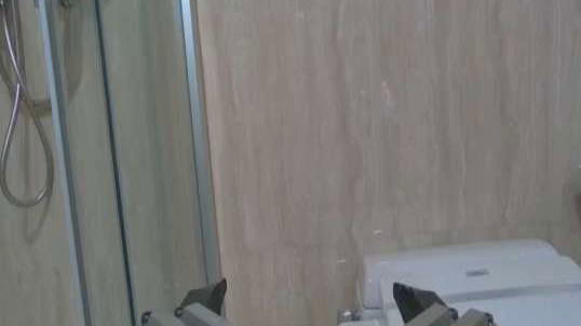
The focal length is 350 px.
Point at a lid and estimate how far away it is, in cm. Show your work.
Pixel: (513, 268)
Edges: (360, 283), (573, 262)
Apparent size = √((573 - 360)² + (283 - 262)²) = 214 px
True size ≈ 42.2 cm
Distance = focal length × true size / apparent size = 350 × 42.2 / 214 = 69.0 cm
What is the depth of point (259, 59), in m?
0.91
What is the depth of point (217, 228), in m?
0.93
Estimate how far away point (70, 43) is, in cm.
49.9
